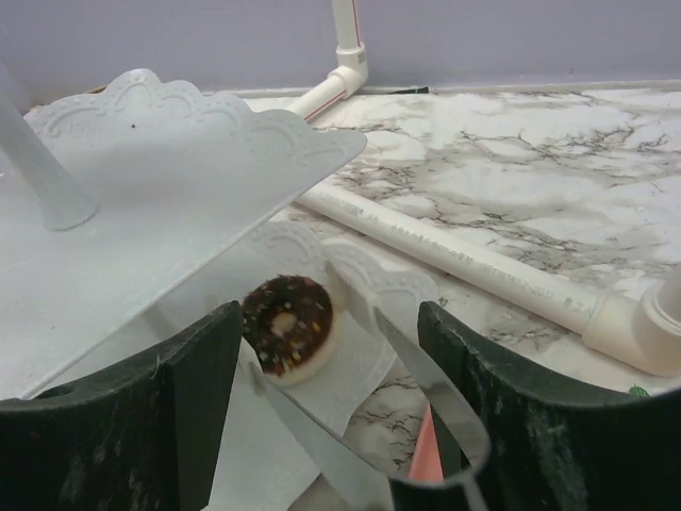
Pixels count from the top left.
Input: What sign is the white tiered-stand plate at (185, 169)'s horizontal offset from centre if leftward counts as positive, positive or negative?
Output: positive
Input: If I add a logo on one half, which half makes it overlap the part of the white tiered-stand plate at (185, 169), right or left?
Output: left
